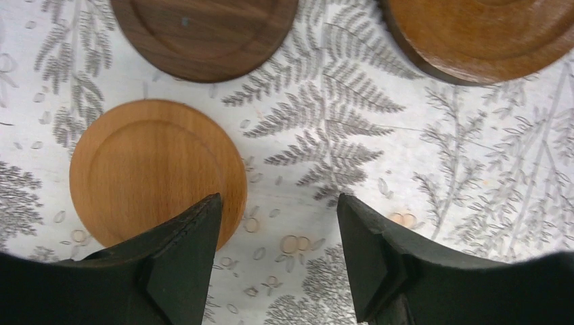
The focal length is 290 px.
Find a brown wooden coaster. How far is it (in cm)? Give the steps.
Position in the image: (156, 158)
Edge pixels: (70, 171), (245, 175)
Span in pixels = √((245 - 70)² + (175 - 171)²) = 175 px
Physical span ≈ 9.1 cm
Depth = focal length · physical span / span in pixels = 290 · 9.1 / 175 = 15.1 cm
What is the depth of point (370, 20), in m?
0.143
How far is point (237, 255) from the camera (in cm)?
16.5
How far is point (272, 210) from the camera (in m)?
0.160
